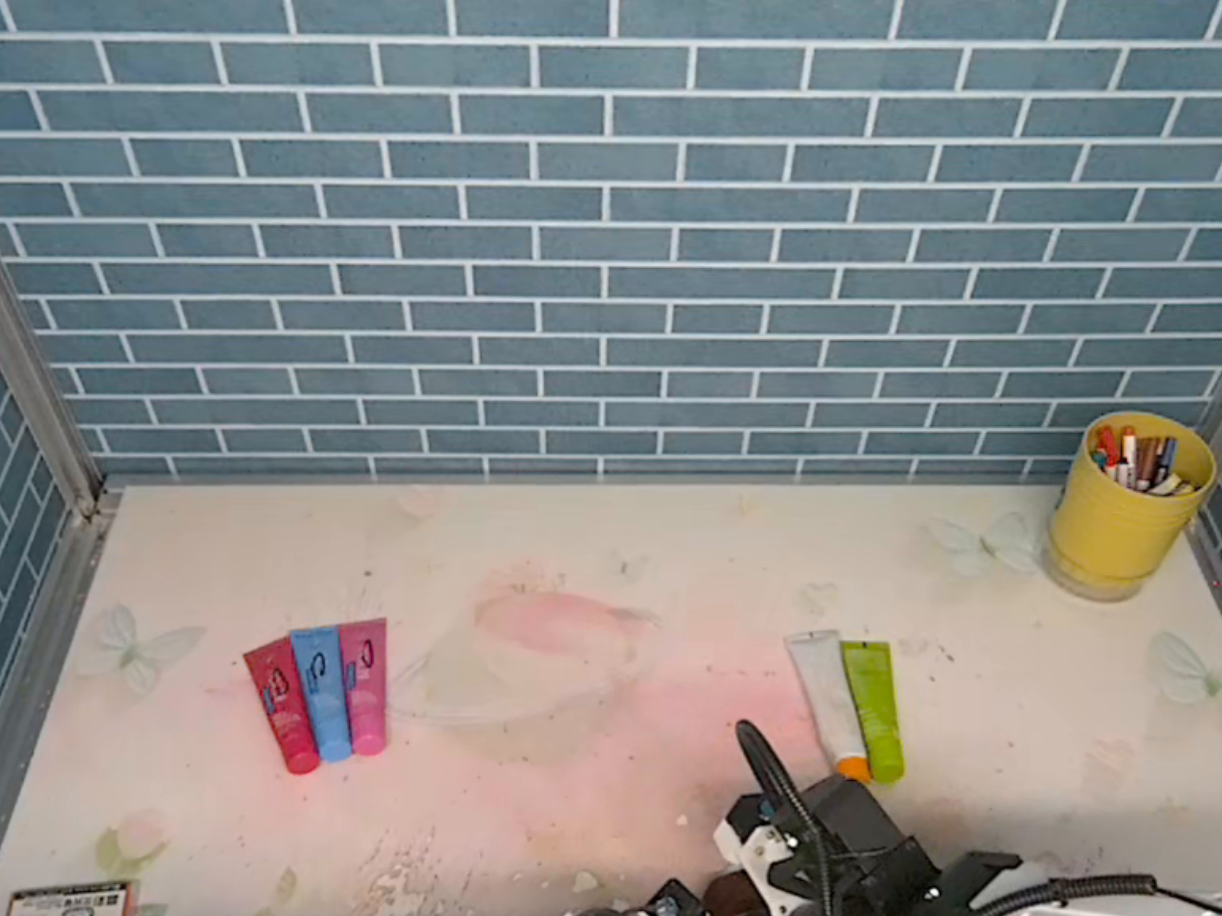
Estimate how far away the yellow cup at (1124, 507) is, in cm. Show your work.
Real size ≈ 11.7 cm
Endpoints: (1060, 486), (1187, 528)
Size in pixels = sqrt((1187 - 1060)^2 + (528 - 486)^2) = 134 px
Focal length ≈ 1170 px
Distance from the camera = focal length * real size / size in pixels = 1170 * 11.7 / 134 = 102.2 cm
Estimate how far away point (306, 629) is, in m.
1.11
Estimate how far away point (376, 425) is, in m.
1.22
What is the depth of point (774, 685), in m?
1.07
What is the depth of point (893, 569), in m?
1.18
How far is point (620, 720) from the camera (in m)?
1.06
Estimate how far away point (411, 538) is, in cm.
119.3
